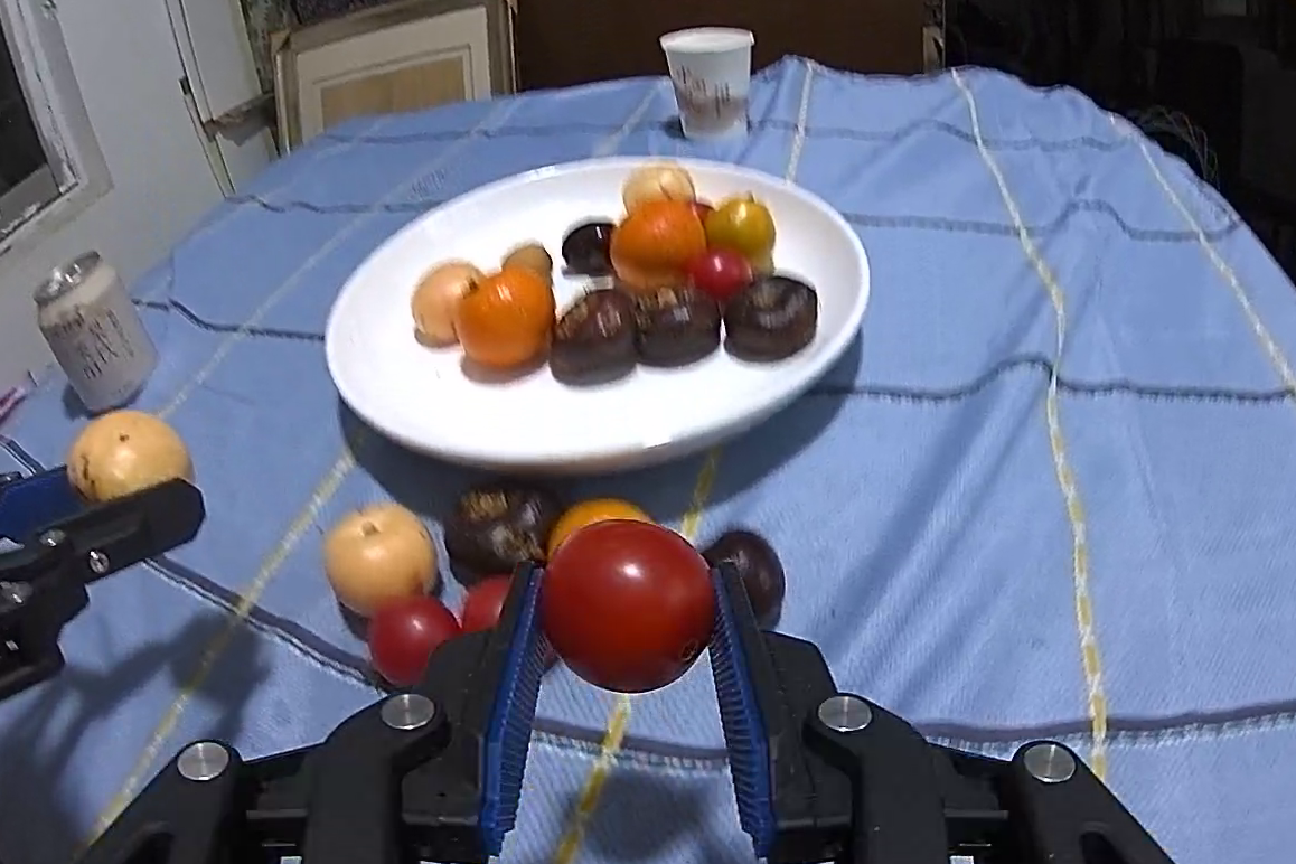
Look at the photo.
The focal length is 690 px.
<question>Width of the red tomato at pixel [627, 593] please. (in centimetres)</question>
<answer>2.8</answer>
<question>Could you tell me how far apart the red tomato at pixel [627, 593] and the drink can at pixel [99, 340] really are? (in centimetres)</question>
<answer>39.7</answer>
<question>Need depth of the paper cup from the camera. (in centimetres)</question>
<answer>47.3</answer>
